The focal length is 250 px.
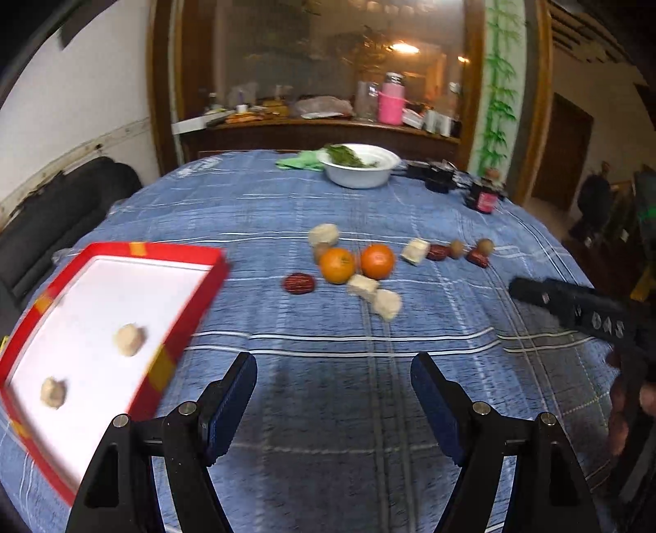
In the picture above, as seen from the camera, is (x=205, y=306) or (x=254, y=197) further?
(x=254, y=197)

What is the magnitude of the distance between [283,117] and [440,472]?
1.04m

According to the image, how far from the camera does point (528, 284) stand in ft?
0.44

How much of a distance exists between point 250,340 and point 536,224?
487 millimetres

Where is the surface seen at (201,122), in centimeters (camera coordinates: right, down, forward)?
(-52.7, -69.3, 76.4)

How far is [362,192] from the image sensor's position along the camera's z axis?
413mm

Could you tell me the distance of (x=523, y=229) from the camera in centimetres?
32.8

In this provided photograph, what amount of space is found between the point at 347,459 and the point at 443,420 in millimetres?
81

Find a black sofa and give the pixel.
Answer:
[61,213]

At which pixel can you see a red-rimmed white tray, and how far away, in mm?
(192, 301), 182 mm

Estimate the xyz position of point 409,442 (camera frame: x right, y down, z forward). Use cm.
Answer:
(5.0, 9.3, 13.1)

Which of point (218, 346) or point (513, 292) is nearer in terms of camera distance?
point (513, 292)

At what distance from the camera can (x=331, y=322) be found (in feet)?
0.66

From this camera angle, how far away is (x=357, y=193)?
16.12 inches

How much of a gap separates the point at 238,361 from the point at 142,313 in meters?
0.17

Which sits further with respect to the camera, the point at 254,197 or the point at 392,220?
the point at 254,197

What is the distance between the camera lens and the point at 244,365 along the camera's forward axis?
0.10 metres

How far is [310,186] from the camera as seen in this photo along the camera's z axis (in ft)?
1.40

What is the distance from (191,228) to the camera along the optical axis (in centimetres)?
31.1
